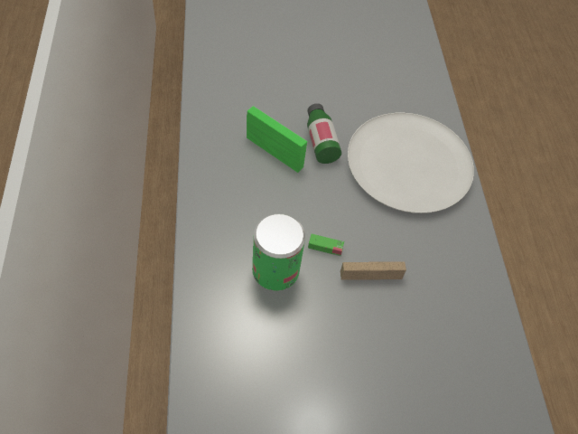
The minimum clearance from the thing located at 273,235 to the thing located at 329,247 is 1.2 inches.
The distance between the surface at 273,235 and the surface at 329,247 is 5.4 inches.
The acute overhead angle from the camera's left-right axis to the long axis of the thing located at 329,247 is 14 degrees.
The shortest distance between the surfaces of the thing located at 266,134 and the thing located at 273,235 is 6.3 inches.
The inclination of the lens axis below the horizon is 56 degrees.
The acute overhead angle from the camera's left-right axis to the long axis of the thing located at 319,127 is 79 degrees.
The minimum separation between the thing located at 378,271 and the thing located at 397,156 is 4.2 inches.
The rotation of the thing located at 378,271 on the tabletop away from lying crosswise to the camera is 3 degrees.
